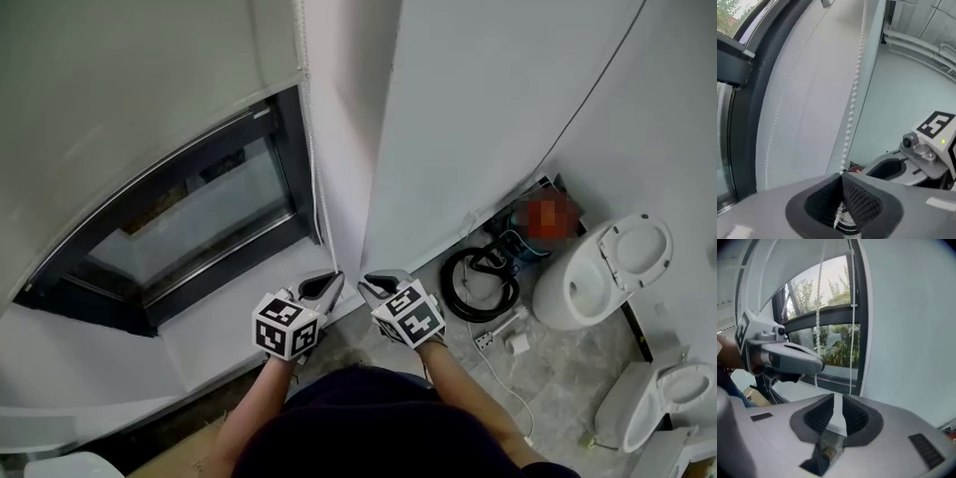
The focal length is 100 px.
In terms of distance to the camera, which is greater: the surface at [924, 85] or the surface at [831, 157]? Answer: the surface at [924, 85]
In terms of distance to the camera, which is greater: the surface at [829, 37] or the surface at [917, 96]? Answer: the surface at [917, 96]
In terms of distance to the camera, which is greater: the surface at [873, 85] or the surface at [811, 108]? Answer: the surface at [873, 85]
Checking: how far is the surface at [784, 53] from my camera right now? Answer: roughly 22.4 cm
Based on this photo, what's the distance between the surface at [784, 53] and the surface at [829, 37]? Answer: roughly 12.9 cm
